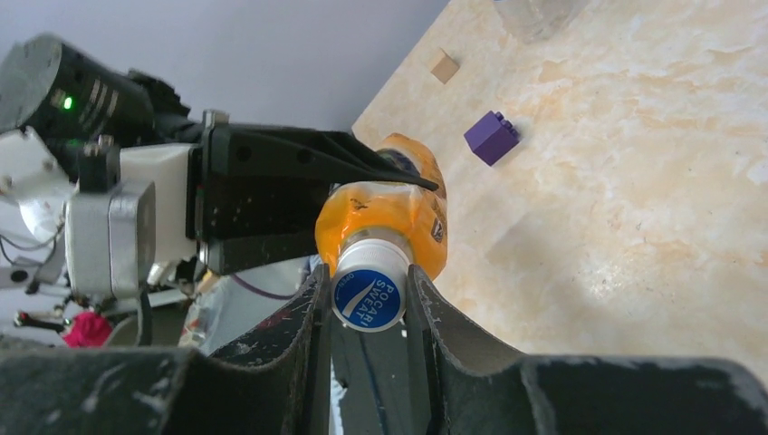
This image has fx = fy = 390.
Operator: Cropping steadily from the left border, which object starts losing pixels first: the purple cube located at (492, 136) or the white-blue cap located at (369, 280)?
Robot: the white-blue cap
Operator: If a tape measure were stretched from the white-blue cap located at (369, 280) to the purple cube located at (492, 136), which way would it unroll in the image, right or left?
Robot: right
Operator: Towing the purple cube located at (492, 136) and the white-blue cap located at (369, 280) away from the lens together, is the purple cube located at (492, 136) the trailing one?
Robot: no
